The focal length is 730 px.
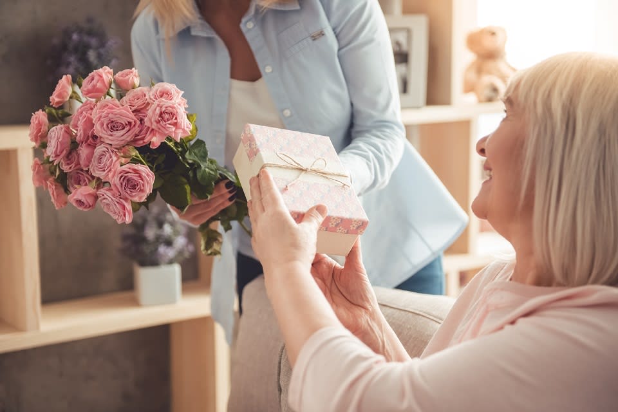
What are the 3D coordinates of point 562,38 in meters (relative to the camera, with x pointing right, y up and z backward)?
(1.09, 0.72, -3.15)

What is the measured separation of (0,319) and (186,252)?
582 mm

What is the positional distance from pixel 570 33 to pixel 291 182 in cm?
236

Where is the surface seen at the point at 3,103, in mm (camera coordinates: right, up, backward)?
(-914, 305, -2189)

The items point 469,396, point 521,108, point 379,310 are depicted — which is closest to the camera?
point 469,396

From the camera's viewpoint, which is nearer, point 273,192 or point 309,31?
point 273,192

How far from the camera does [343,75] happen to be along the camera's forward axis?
1702mm

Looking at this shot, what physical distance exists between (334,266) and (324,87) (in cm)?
53

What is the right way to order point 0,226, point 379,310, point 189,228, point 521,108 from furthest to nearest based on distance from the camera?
1. point 189,228
2. point 0,226
3. point 379,310
4. point 521,108

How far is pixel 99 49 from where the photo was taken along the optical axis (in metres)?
2.16

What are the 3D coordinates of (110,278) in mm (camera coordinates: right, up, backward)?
(-674, -246, -2484)

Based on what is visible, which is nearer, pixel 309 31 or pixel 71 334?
pixel 309 31

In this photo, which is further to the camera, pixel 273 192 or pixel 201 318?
pixel 201 318

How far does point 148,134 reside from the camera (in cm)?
128

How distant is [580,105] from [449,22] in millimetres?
1620

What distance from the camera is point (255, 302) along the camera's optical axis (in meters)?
1.70

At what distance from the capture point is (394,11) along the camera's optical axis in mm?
2594

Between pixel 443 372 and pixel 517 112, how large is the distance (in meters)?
0.39

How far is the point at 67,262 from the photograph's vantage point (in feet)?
7.92

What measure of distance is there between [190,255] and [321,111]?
41.8 inches

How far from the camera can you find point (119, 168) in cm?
123

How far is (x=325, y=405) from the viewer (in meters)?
0.89

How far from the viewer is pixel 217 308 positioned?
2.05 metres
